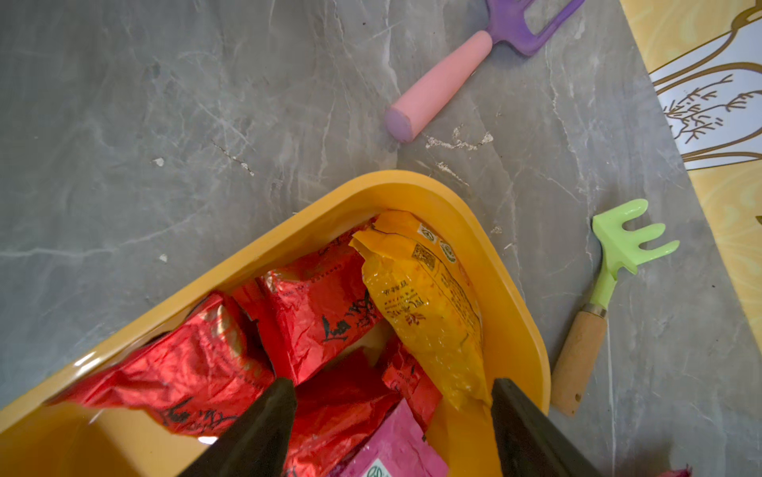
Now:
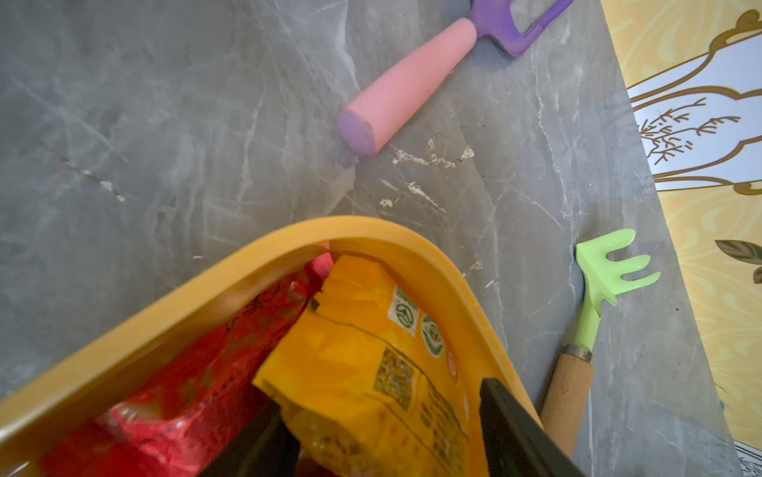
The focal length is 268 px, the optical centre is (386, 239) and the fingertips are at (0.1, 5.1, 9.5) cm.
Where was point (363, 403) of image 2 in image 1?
[407, 260]
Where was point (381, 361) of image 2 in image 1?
[415, 247]
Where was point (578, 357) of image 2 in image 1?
[593, 313]
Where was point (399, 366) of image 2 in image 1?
[426, 253]
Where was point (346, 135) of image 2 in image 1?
[390, 127]
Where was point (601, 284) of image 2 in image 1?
[619, 253]
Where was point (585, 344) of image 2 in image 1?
[600, 302]
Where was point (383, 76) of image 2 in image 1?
[418, 82]
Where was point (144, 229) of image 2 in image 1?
[264, 193]
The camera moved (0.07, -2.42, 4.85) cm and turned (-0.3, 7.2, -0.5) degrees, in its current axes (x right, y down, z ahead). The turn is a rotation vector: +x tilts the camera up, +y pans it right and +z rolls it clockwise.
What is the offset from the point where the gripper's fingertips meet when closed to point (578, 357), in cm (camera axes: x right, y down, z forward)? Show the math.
Match in image 1: (593, 313)
Lens distortion: small
Without the rotation = (593, 313) rotated by (0.3, -7.2, 0.5) degrees = (543, 307)
Parallax in y = 307 - 357 = -50 px
Pixels from centre = 307 - 239 = 68 px
Depth = (focal length * move down - pixels from centre * move ahead) / parallax = (268 * (-2.42) - 68 * 4.85) / (-50) = (-648.56 - 329.8) / (-50) = -978.36 / (-50) = 19.6 cm
Right of the camera ~ 14.0 cm
Down from the camera ~ 8.0 cm
Offset = (right, down, depth) - fingertips = (14.0, 8.0, 19.6) - (0.1, 5.1, 9.5) = (13.9, 2.9, 10.1) cm
If I closed now, would that point be between the fingertips? no
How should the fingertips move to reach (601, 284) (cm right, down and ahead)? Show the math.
Match in image 1: (619, 253)
Lens distortion: small
Without the rotation = (619, 253) rotated by (0.3, -7.2, 0.5) degrees = (565, 252)
Parallax in x = 565 - 601 = -36 px
Pixels from centre = 565 - 386 = 179 px
Depth = (focal length * move right - pixels from centre * move ahead) / parallax = (268 * 0.07 - 179 * 4.85) / (-36) = (18.76 - 868.15) / (-36) = -849.39 / (-36) = 23.6 cm
Right of the camera ~ 18.9 cm
Down from the camera ~ 3.7 cm
Offset = (right, down, depth) - fingertips = (18.9, 3.7, 23.6) - (0.1, 5.1, 9.5) = (18.8, -1.4, 14.1) cm
If I closed now, would that point be between the fingertips? no
